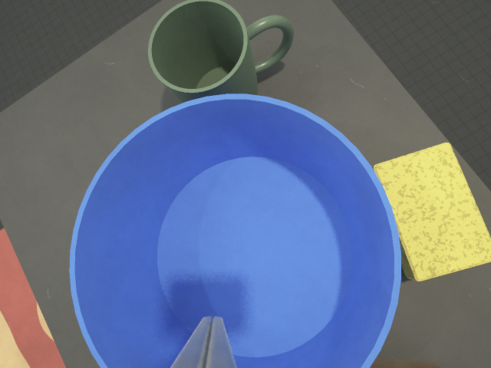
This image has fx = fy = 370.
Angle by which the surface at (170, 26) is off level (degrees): 89°
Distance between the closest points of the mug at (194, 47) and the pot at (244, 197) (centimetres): 1.3 centimetres
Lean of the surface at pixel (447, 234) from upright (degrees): 90°
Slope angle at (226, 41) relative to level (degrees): 87°
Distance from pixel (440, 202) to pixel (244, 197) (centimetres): 17.3 centimetres
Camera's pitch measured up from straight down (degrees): 14°
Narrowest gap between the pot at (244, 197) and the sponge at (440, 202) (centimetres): 2.2 centimetres
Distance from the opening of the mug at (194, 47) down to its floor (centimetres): 9.9 centimetres
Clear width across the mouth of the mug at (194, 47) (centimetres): 7.6 centimetres
